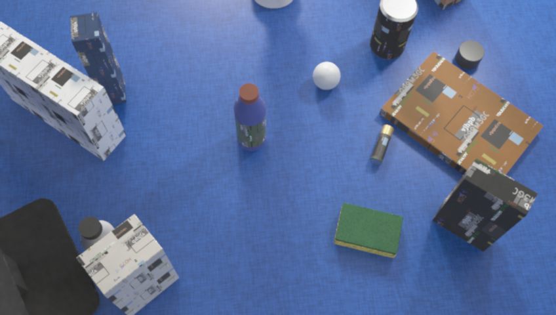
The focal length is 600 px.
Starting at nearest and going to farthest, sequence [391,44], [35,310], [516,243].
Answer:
1. [35,310]
2. [516,243]
3. [391,44]

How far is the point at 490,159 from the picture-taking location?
1032 millimetres

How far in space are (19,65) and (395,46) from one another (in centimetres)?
63.6

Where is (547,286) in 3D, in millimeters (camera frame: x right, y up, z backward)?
(431, -206, -964)

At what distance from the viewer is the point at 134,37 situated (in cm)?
115.0

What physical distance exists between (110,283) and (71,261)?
203 millimetres

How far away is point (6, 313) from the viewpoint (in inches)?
29.24

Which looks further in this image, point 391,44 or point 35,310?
point 391,44

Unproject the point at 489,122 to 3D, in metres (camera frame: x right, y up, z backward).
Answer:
(0.372, 0.062, -1.062)

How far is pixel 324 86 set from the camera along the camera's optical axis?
1.078m

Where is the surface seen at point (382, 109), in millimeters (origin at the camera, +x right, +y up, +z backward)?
(186, 84, -1072)

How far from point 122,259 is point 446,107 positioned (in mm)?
616

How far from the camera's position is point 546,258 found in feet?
3.224

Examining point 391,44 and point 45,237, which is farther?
point 391,44

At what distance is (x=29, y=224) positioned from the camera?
98.3 cm

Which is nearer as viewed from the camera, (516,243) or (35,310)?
(35,310)

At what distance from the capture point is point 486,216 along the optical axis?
0.886 meters

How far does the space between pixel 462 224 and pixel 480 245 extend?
53 millimetres

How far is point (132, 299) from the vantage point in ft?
2.874

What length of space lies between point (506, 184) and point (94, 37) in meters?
0.639

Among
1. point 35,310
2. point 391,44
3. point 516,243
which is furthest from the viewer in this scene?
point 391,44

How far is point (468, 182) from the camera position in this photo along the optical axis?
84.2 cm

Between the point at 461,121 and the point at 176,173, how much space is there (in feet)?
1.655
